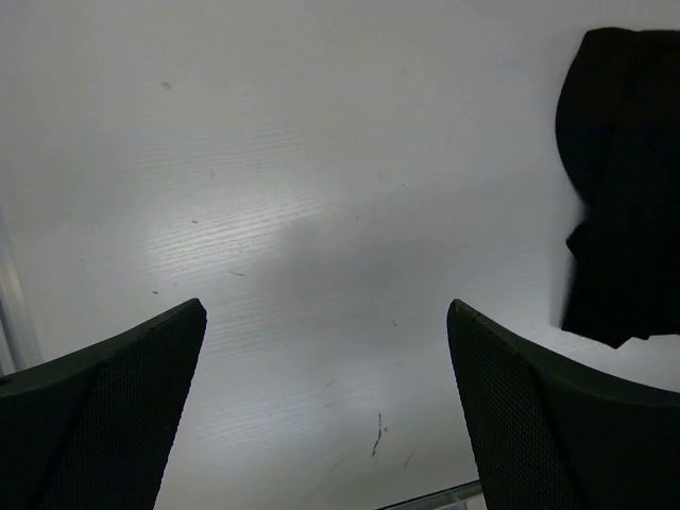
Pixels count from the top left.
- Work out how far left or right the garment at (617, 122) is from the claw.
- Right: 260 millimeters.
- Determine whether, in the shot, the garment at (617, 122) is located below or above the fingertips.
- Above.
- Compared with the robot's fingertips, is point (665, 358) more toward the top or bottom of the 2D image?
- Bottom.
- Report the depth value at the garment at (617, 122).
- About 381 millimeters.
